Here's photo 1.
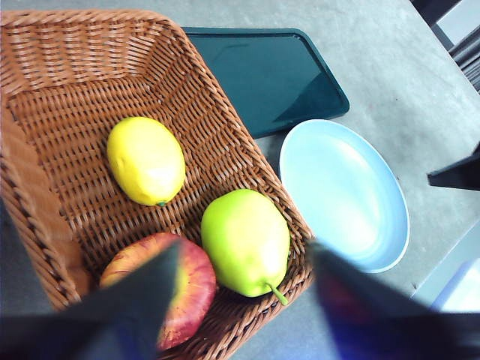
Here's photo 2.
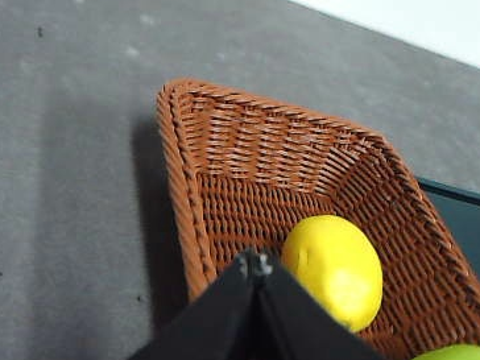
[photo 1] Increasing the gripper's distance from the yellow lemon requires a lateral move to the right.
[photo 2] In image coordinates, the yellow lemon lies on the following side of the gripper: right.
